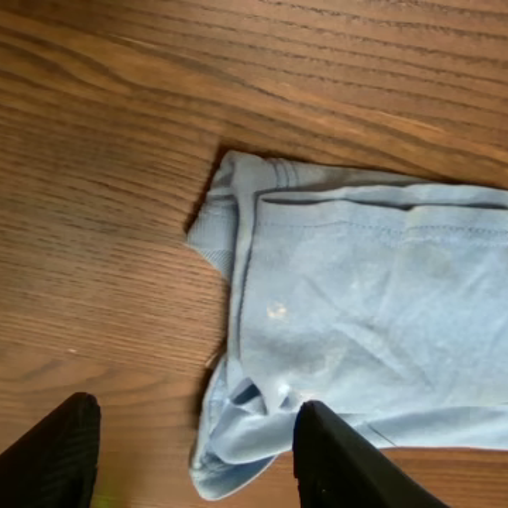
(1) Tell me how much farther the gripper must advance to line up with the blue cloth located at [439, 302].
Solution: 127 mm
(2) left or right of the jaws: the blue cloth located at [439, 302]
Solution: Right
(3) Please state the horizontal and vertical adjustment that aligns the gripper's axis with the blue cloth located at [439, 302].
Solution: 122 mm right, 51 mm down
